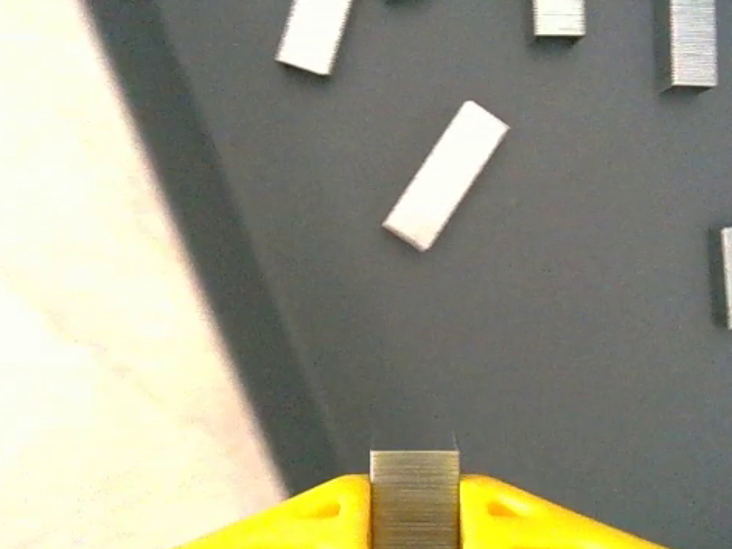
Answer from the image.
1. In three-dimensional space, how far apart are pixel (117, 11) and pixel (196, 472)?
11.5 cm
2. What distance separates pixel (496, 487) from pixel (28, 546)?
13.3 cm
3. Straight-line distance, pixel (264, 53) to pixel (693, 366)?
13.8 cm
4. i need the depth for pixel (264, 53)
15.2 cm
